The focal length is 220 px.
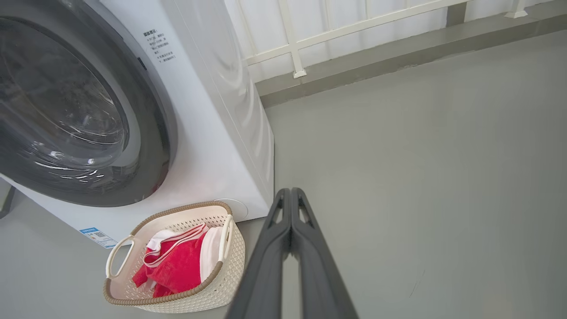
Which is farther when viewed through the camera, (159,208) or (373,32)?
(373,32)

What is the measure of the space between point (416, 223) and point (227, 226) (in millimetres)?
440

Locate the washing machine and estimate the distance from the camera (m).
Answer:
[212, 146], 0.466 m

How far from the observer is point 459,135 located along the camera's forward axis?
2.230 feet

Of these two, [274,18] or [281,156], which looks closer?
[281,156]

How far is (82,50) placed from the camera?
1.049ft

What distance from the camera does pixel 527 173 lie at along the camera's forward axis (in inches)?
20.26

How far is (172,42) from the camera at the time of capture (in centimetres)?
33.4

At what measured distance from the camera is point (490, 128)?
0.662 metres

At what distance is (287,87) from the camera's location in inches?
47.76

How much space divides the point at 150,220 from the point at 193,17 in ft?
1.650

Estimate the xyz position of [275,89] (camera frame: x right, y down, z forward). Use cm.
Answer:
(-4.3, -50.9, 123.3)

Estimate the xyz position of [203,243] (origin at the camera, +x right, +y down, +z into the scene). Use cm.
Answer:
(-19.6, 15.7, 53.2)

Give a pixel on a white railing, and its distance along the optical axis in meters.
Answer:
(293, 44), 1.168 meters

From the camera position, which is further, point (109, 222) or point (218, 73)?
point (109, 222)

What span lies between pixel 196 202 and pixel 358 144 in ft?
1.913

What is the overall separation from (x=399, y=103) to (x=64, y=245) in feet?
5.072

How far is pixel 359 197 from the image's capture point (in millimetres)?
623

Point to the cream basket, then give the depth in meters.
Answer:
(231, 261), 0.473 meters

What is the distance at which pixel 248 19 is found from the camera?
1136 mm
